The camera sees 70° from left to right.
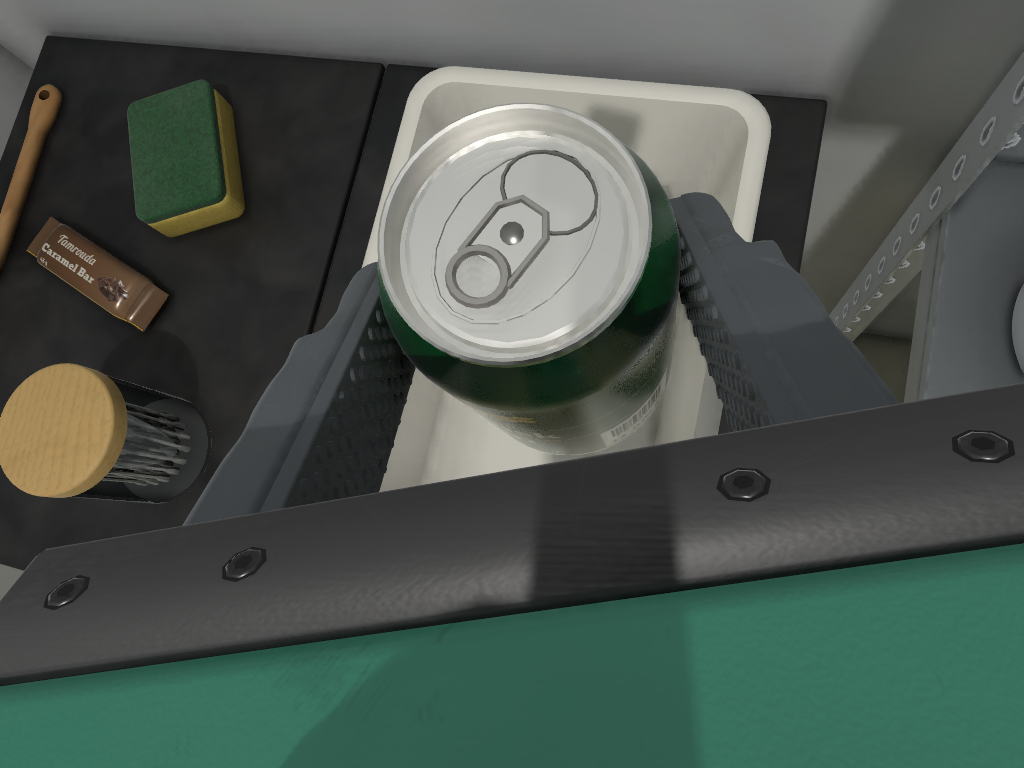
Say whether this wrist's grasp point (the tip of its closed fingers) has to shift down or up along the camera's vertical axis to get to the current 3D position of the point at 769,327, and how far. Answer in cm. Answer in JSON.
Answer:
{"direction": "down", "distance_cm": 1.9}

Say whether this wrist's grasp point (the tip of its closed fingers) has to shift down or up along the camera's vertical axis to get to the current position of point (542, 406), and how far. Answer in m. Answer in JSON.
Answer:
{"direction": "down", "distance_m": 0.032}

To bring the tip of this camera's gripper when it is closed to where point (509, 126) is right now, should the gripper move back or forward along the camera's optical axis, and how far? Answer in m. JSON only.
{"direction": "back", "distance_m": 0.031}

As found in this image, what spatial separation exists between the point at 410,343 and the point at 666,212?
0.192 feet

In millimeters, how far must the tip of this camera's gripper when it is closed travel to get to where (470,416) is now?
274

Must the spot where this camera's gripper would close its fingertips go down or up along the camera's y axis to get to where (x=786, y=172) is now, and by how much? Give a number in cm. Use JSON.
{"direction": "up", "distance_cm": 10.2}

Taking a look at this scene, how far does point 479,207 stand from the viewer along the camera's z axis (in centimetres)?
14.9

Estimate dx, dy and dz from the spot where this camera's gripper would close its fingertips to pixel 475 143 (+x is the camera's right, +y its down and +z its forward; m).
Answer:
(-0.014, -0.023, -0.029)

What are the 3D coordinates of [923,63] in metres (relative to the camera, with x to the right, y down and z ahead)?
(0.229, -0.178, 0.407)

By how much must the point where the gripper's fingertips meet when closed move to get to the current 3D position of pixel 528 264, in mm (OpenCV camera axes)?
(-3, 4, -41)

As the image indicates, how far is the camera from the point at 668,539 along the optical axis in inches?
2.53

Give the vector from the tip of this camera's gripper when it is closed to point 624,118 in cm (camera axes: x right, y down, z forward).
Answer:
(5.3, -11.2, 20.1)

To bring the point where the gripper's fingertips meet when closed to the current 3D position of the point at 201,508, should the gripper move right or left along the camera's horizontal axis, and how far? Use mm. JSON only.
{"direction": "left", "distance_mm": 51}

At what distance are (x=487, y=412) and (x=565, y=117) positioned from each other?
0.06 metres

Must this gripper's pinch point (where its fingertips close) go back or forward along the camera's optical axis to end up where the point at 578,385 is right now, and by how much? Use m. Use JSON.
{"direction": "back", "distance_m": 0.038}

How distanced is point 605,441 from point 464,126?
0.345 ft

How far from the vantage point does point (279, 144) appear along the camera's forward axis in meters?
0.53

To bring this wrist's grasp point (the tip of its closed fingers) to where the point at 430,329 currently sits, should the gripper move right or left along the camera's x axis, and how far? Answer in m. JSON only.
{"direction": "left", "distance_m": 0.023}

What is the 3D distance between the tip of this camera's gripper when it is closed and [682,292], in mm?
36

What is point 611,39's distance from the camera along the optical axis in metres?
0.45
